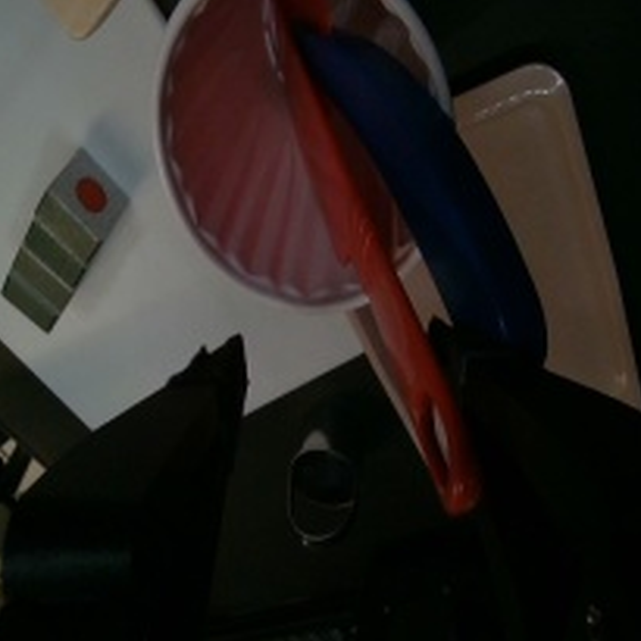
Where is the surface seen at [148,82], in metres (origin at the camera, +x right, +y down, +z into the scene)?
(-0.098, -0.101, 0.272)

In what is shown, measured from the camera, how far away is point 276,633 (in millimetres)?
559

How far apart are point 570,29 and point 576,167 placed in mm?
50

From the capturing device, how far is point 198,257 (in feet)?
1.086

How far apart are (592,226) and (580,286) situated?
1.47 inches

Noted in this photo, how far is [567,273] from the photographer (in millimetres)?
286

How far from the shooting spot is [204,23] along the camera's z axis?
157mm

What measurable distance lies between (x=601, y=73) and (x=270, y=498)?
0.362 metres

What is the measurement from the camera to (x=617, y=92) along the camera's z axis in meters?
0.234

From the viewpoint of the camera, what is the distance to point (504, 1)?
0.222 m

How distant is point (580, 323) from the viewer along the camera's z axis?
30.2 centimetres

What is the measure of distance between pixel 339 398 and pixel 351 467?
0.039 m

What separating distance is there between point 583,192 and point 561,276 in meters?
0.049

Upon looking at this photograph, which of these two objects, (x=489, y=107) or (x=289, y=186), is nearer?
(x=289, y=186)

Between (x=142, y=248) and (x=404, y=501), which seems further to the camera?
(x=404, y=501)

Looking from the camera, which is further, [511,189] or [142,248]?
[142,248]

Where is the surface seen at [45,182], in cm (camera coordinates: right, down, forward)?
(-18.3, -6.9, 31.8)

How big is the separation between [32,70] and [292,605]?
0.466 metres

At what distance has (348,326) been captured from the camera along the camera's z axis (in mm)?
341

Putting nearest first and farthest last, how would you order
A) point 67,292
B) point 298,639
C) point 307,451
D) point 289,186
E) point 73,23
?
point 73,23, point 289,186, point 67,292, point 307,451, point 298,639

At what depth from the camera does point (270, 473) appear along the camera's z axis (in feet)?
1.446

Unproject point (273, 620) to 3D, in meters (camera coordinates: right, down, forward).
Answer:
(-0.054, 0.256, 0.563)

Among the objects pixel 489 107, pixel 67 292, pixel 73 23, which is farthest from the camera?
pixel 67 292
